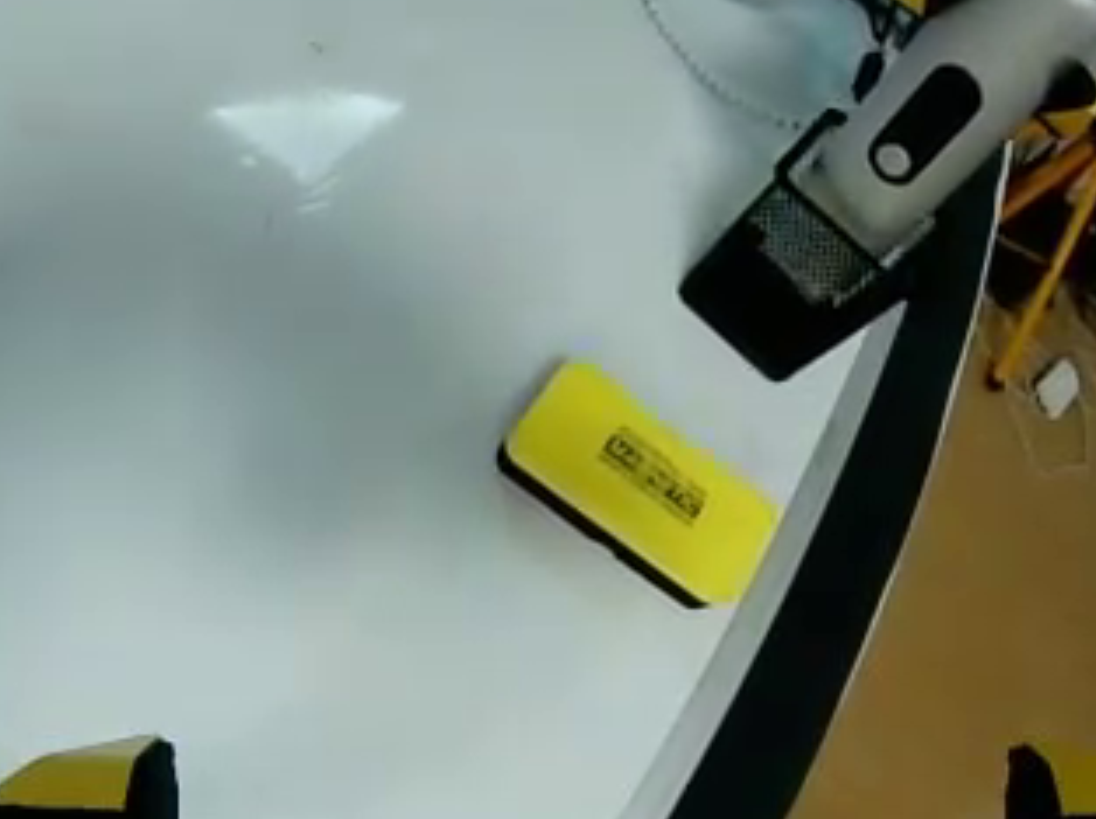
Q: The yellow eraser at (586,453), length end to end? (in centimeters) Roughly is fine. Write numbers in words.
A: Eleven centimetres.
